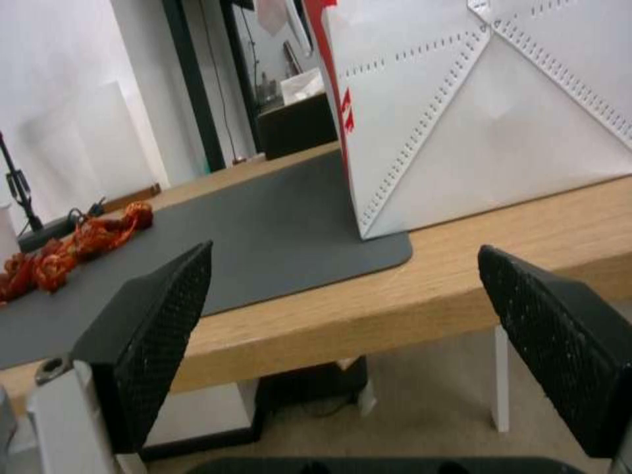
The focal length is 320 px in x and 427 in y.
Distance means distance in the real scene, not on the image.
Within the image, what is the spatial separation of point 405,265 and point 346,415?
1002 millimetres

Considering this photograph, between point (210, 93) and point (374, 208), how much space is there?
990 mm

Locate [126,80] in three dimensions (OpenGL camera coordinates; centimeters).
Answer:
(-50.4, 32.0, -83.1)

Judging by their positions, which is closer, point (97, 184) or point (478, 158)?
point (478, 158)

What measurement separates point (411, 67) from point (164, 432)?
132.2 cm

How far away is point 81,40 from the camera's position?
2.624ft

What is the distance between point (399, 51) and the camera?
0.211 meters

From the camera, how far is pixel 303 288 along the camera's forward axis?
0.761 ft

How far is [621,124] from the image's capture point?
20.8 centimetres

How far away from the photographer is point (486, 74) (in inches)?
8.20

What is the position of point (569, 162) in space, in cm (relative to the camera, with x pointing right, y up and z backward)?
(17.8, 4.2, -22.1)

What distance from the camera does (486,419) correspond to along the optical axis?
967 mm

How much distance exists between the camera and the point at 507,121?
216mm

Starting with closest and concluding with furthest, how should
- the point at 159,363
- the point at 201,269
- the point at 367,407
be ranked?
the point at 159,363
the point at 201,269
the point at 367,407

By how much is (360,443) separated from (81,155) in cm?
105.6

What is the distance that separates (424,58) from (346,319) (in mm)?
139

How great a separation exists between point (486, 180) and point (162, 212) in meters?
0.578

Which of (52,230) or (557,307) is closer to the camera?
(557,307)

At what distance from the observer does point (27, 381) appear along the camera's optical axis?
24.6 centimetres

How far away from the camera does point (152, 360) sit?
7.9 cm

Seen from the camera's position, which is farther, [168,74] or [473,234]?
[168,74]

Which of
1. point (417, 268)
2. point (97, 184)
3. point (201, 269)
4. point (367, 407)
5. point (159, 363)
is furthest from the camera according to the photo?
point (367, 407)

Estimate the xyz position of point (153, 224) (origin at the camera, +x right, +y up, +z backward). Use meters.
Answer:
(-0.288, 0.023, -0.558)
